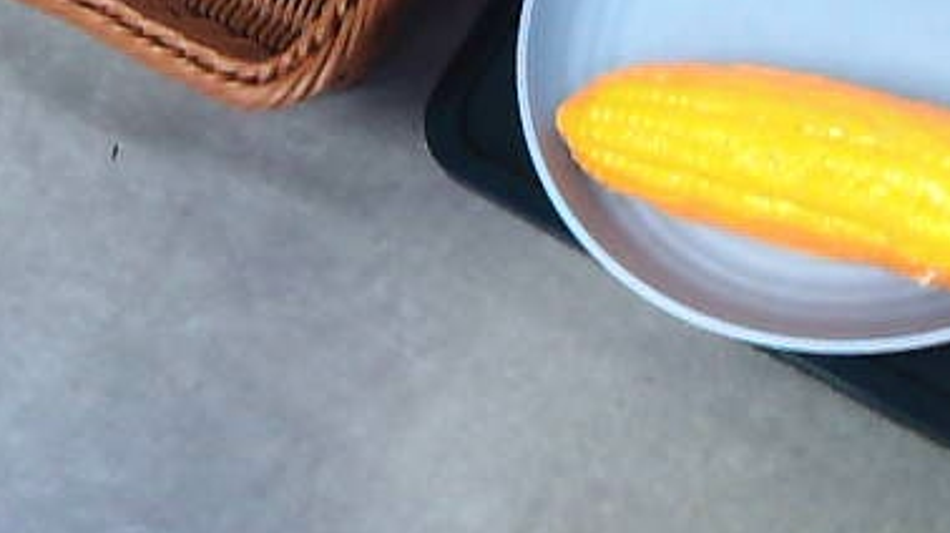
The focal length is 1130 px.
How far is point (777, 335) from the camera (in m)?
0.308
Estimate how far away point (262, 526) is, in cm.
37.8
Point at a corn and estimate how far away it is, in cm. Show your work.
Pixel: (815, 164)
Edge pixels: (786, 244), (829, 78)
Span in pixels = √((829 − 786)² + (244 − 78)²) = 171 px
Physical span ≈ 4.5 cm
Depth = focal length × physical span ÷ span in pixels = 1130 × 4.5 ÷ 171 = 29.7 cm
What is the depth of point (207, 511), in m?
0.387
